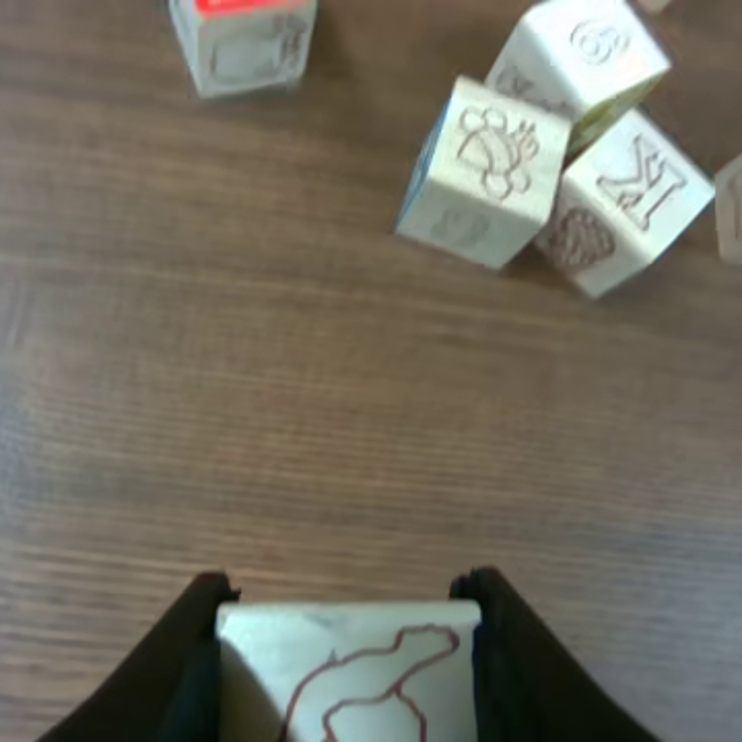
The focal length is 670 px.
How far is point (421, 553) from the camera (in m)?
0.162
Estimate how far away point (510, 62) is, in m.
0.181
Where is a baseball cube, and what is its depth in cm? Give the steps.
Pixel: (483, 188)
Opposite edges: (459, 254), (515, 101)
Size in pixels = sqrt((515 - 459)^2 + (254 - 101)^2) = 163 px
True size: about 3.9 cm
Distance = focal length * true size / size in pixels = 670 * 3.9 / 163 = 16.0 cm
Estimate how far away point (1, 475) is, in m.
0.150
